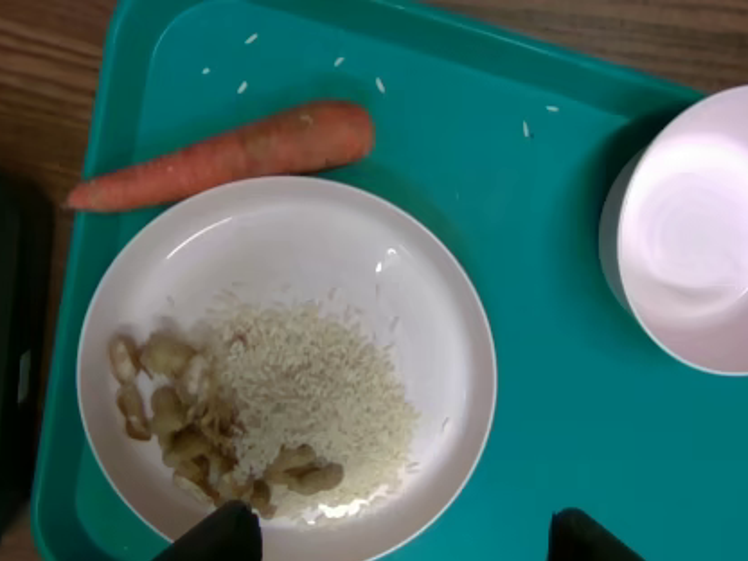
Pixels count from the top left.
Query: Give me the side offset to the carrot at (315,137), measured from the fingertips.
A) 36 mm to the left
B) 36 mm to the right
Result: A
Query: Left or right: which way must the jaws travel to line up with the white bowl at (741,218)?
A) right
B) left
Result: A
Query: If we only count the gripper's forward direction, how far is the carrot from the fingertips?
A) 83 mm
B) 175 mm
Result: B
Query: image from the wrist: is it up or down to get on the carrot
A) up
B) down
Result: A
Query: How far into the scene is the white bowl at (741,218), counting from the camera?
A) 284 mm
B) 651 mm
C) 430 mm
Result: A
